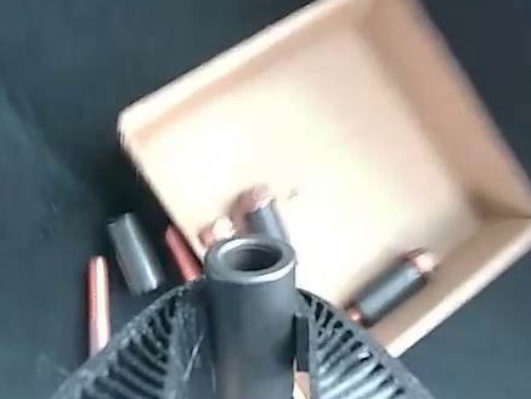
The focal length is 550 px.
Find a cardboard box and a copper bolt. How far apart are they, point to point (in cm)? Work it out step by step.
Cardboard box: pixel (345, 106), depth ≈ 30.8 cm
Copper bolt: pixel (99, 325), depth ≈ 26.4 cm
Difference across the image ≈ 16.8 cm
Depth difference = 30.8 - 26.4 = 4.4 cm
Straight-line distance = √(difference across the image² + depth difference²) = √(16.8² + 4.4²) = 17.4 cm
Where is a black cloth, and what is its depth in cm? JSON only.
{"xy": [23, 33], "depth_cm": 26.7}
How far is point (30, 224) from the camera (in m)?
0.264
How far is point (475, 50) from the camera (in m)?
0.334
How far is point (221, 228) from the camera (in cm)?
28.3
